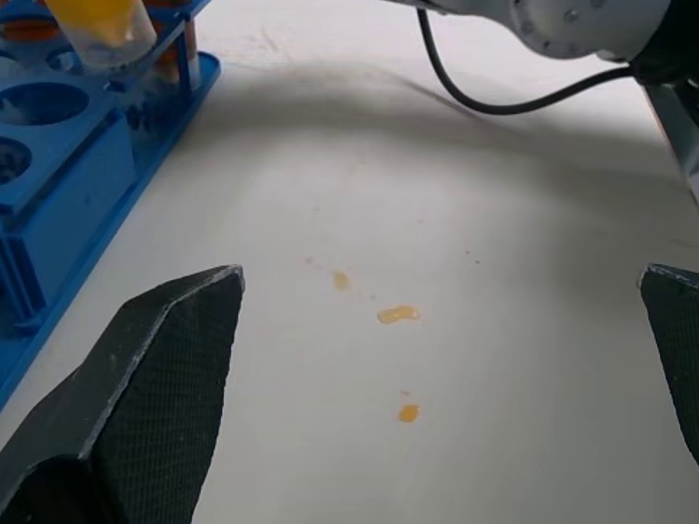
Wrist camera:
[INFO] nearer of the point at 35,264 and the point at 675,381: the point at 675,381
[INFO] viewer distance to the point at 475,179: 25.3 cm
[INFO] farther target (the point at 44,87, the point at 172,13): the point at 172,13
[INFO] farther of the point at 75,446 and the point at 457,471: the point at 457,471
[INFO] dist the point at 457,471 to the point at 75,446: 11.2 cm
